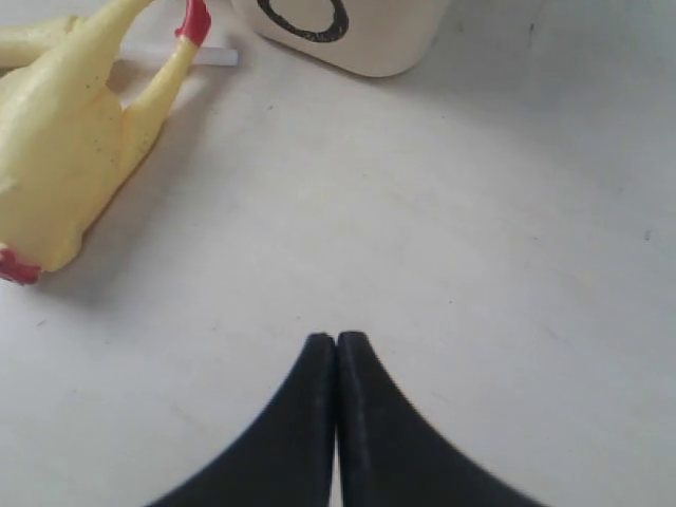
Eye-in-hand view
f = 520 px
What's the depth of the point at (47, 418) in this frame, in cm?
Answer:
29cm
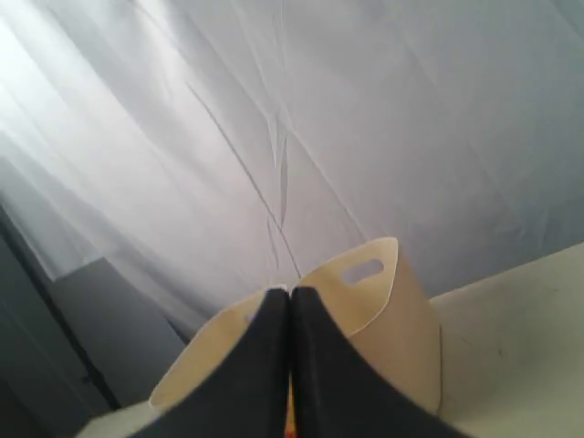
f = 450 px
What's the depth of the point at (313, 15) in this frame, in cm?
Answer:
73cm
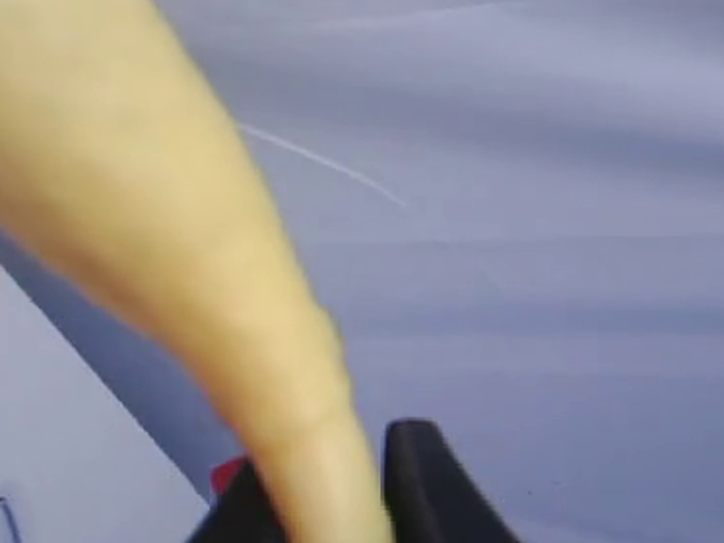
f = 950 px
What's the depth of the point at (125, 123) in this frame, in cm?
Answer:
8cm
